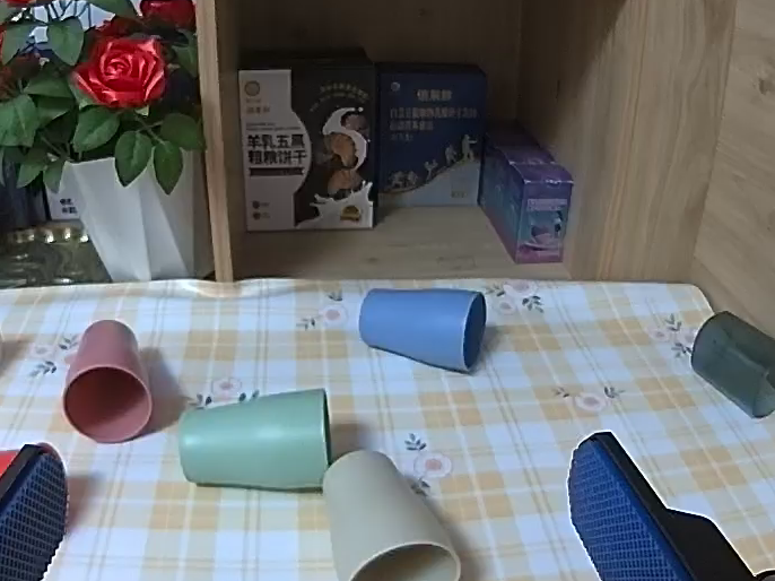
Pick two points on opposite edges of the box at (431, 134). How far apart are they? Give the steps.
Physical span ≈ 20.5 cm
Edge pixels: (429, 205), (433, 66)
Apparent span = sqrt((433 - 429)^2 + (205 - 66)^2) = 139 px
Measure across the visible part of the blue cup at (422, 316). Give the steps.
Physical span ≈ 6.5 cm
Edge pixels: (416, 360), (427, 290)
Apparent span = sqrt((427 - 416)^2 + (360 - 290)^2) = 71 px
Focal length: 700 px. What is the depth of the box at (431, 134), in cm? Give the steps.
Depth = focal length * physical span / apparent span = 700 * 20.5 / 139 = 103.2 cm
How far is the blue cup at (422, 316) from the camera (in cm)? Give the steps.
Depth = focal length * physical span / apparent span = 700 * 6.5 / 71 = 64.1 cm
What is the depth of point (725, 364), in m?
0.571
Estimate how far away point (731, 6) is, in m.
0.614
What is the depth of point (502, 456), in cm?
53.2
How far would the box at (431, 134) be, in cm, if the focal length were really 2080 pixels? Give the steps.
Depth = focal length * physical span / apparent span = 2080 * 20.5 / 139 = 306.8 cm
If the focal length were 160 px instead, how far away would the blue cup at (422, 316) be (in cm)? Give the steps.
Depth = focal length * physical span / apparent span = 160 * 6.5 / 71 = 14.6 cm
